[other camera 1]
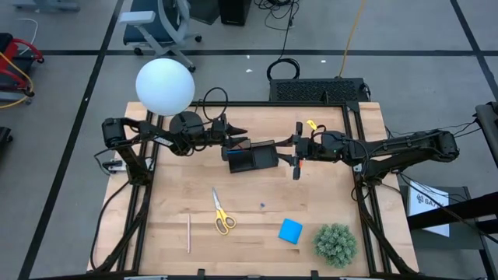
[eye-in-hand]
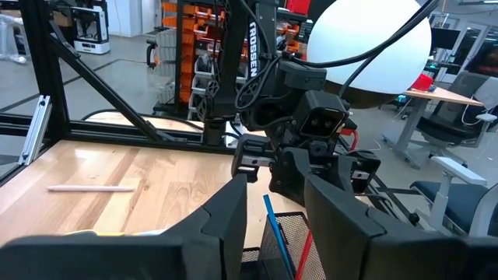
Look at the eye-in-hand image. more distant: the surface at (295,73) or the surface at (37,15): The surface at (37,15).
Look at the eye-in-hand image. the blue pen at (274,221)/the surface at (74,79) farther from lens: The surface at (74,79).
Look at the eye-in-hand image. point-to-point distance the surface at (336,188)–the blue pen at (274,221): 25 cm.
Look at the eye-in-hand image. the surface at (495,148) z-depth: 336 cm.
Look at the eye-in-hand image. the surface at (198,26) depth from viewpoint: 209 cm.
